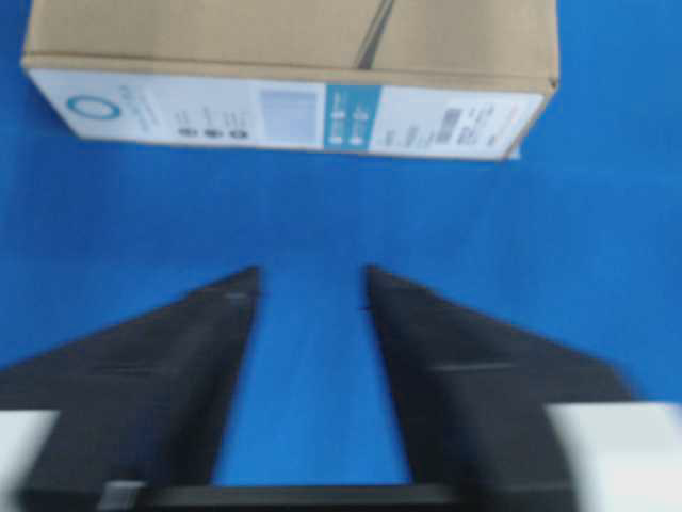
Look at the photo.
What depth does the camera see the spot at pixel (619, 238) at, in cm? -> 32.6 centimetres
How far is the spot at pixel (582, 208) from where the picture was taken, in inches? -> 13.0 inches
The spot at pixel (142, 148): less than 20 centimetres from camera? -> no
